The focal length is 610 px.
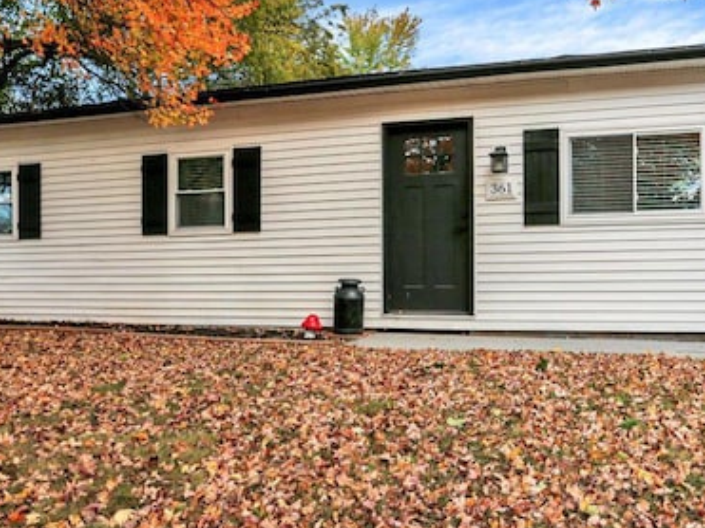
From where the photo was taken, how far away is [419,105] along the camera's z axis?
25.1 ft

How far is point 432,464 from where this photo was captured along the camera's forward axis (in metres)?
3.25

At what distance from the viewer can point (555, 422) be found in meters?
3.69

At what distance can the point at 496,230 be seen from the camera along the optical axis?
7258mm

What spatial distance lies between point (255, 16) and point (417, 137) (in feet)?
24.8

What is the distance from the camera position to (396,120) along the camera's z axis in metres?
7.77

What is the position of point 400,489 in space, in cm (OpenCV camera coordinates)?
(24, 115, 301)

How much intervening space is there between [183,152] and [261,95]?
1.50 meters

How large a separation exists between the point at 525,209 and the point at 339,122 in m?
2.67

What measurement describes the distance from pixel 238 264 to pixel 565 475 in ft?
20.3

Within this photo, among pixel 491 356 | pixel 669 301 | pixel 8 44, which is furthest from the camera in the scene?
pixel 8 44

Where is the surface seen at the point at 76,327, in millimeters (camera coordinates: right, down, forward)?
(-3909, 933, 8980)

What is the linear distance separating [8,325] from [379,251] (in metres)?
5.78

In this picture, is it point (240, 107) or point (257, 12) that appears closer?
point (240, 107)

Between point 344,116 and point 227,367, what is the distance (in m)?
3.91

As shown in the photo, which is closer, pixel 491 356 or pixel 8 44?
pixel 491 356

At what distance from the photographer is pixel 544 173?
7057 millimetres

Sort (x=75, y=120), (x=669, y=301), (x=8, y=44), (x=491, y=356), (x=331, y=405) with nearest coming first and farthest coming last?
(x=331, y=405) < (x=491, y=356) < (x=669, y=301) < (x=75, y=120) < (x=8, y=44)

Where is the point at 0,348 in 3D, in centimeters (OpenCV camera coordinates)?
(-383, 95, 693)

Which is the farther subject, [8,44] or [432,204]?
[8,44]

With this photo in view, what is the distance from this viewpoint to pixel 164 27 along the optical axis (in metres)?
7.81

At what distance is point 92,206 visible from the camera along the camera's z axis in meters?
9.39

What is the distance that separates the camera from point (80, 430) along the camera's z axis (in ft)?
13.0
